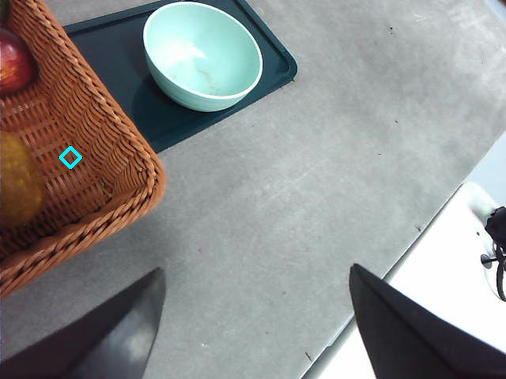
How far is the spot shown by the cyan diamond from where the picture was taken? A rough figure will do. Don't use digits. thirty-two centimetres
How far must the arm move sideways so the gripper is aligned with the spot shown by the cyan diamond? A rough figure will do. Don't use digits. seventeen centimetres left
